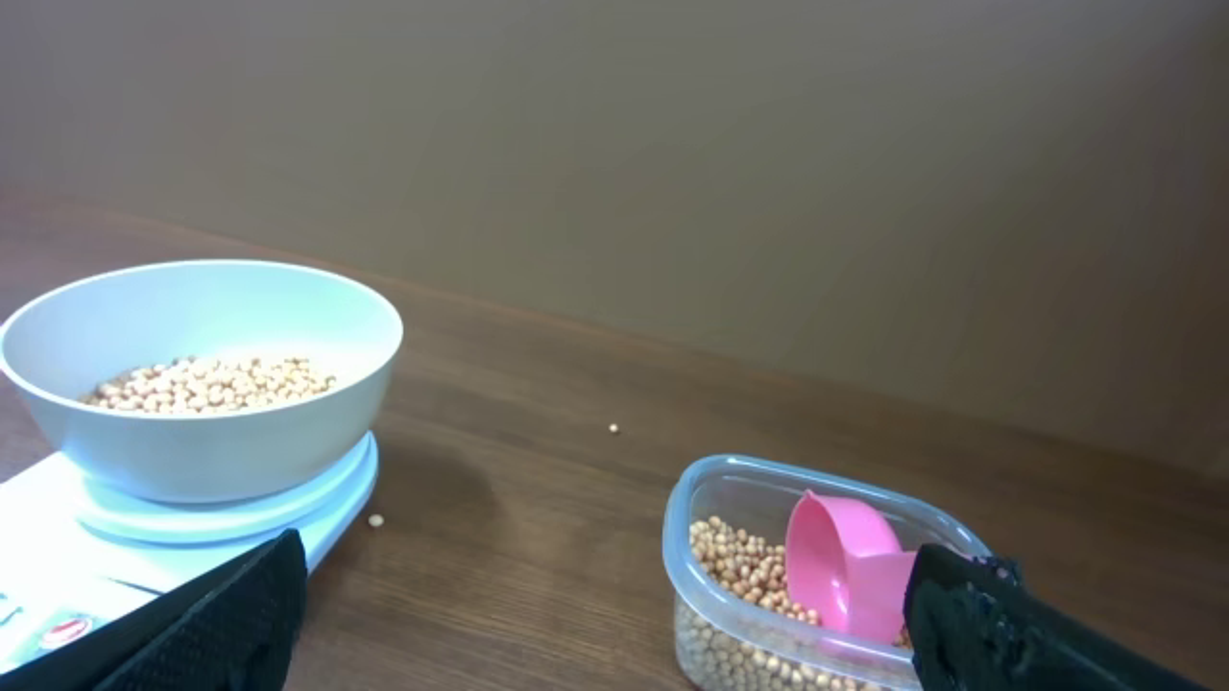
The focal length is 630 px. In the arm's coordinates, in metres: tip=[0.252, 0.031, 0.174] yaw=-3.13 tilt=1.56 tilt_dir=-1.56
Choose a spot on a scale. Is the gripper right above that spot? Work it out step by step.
Scale: at (79, 528)
Where the gripper would land: below the picture
Gap right in the picture ≈ -0.210 m
Gap up in the picture ≈ 0.142 m
Picture right, in the arm's axes = (cos(yaw), sin(yaw)) = (cos(-3.13), sin(-3.13)) = (-1.000, -0.012)
Picture up, in the arm's axes = (-sin(yaw), cos(yaw)) = (0.012, -1.000)
Move = gap right · picture right + gap up · picture up = -0.210 · (-1.000, -0.012) + 0.142 · (0.012, -1.000) = (0.212, -0.139) m
Target = tip + move = (0.252, 0.031) + (0.212, -0.139) = (0.464, -0.108) m
Distance to move = √(0.212² + (-0.139)²) = 0.254 m
Lined up (within 0.02 m)? 0.254 ≥ 0.02, so no
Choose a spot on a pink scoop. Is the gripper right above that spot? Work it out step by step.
Pink scoop: at (847, 563)
Where the gripper would land: below the picture
Gap right in the picture ≈ 0.122 m
Gap up in the picture ≈ 0.128 m
Picture right, in the arm's axes = (cos(yaw), sin(yaw)) = (cos(-3.13), sin(-3.13)) = (-1.000, -0.012)
Picture up, in the arm's axes = (-sin(yaw), cos(yaw)) = (0.012, -1.000)
Move = gap right · picture right + gap up · picture up = 0.122 · (-1.000, -0.012) + 0.128 · (0.012, -1.000) = (-0.120, -0.129) m
Target = tip + move = (0.252, 0.031) + (-0.120, -0.129) = (0.132, -0.098) m
Distance to move = √((-0.120)² + (-0.129)²) = 0.176 m
Lined up (within 0.02 m)? 0.176 ≥ 0.02, so no
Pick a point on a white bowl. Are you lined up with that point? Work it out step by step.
White bowl: at (135, 317)
Where the gripper would land: below the picture
Gap right in the picture ≈ -0.243 m
Gap up in the picture ≈ 0.238 m
Picture right, in the arm's axes = (cos(yaw), sin(yaw)) = (cos(-3.13), sin(-3.13)) = (-1.000, -0.012)
Picture up, in the arm's axes = (-sin(yaw), cos(yaw)) = (0.012, -1.000)
Move = gap right · picture right + gap up · picture up = -0.243 · (-1.000, -0.012) + 0.238 · (0.012, -1.000) = (0.246, -0.235) m
Target = tip + move = (0.252, 0.031) + (0.246, -0.235) = (0.498, -0.204) m
Distance to move = √(0.246² + (-0.235)²) = 0.340 m
Lined up (within 0.02 m)? 0.340 ≥ 0.02, so no
